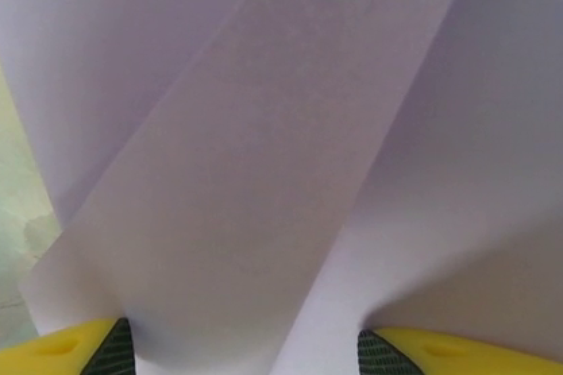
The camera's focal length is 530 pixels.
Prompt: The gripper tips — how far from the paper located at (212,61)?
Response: Approximately 0.052 m.

